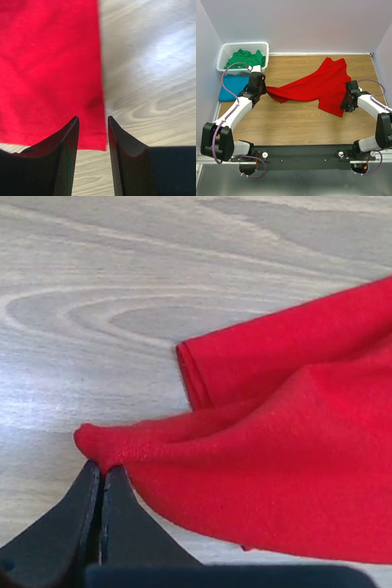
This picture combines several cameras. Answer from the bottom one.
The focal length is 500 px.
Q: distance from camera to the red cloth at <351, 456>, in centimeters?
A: About 29.6 cm
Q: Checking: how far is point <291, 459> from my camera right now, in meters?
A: About 0.285 m
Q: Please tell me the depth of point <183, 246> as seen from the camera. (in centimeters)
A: About 29.1 cm
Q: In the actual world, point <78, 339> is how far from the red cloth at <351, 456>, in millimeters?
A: About 168 mm
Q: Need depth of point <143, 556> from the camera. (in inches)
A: About 3.1 in
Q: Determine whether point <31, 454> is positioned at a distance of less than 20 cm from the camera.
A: No
